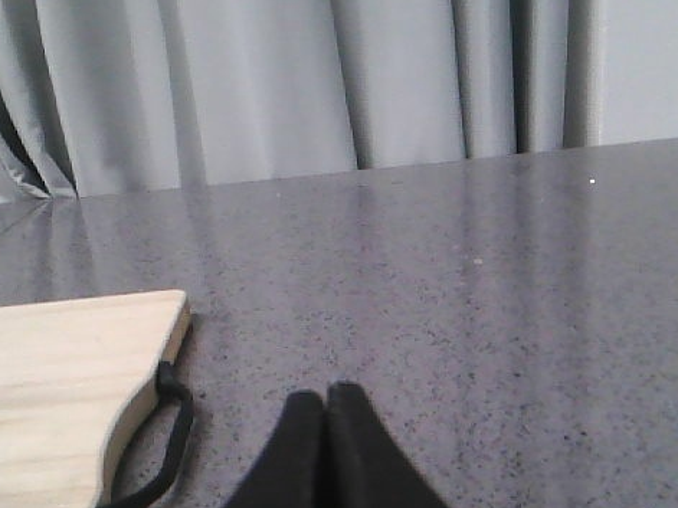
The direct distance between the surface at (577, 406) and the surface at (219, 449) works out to 15 cm.
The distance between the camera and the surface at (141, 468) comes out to 28 cm.
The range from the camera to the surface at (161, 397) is 33 cm.
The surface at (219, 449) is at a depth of 29 cm.
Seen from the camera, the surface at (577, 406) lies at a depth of 30 cm.
